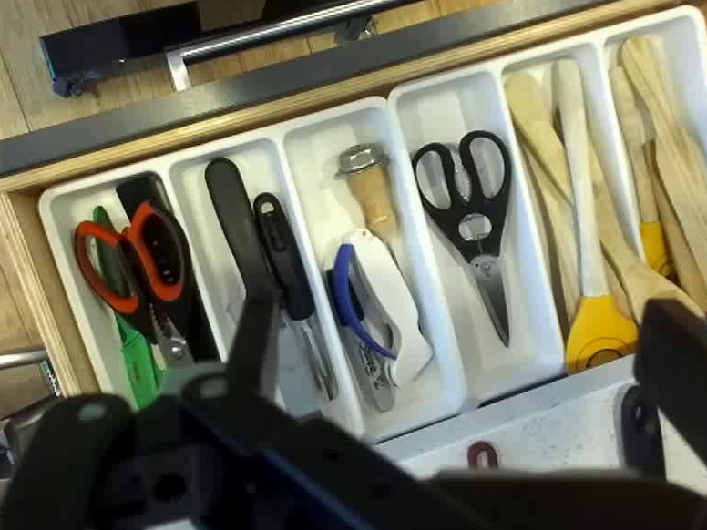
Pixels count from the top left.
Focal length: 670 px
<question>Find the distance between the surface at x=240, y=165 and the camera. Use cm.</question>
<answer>54.6 cm</answer>
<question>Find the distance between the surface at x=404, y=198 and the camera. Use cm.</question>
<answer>55.9 cm</answer>
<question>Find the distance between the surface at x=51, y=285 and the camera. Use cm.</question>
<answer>49.8 cm</answer>
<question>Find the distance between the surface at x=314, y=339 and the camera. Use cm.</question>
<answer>59.0 cm</answer>
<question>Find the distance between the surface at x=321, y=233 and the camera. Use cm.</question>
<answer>57.6 cm</answer>
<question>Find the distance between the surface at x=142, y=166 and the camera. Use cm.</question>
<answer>50.9 cm</answer>
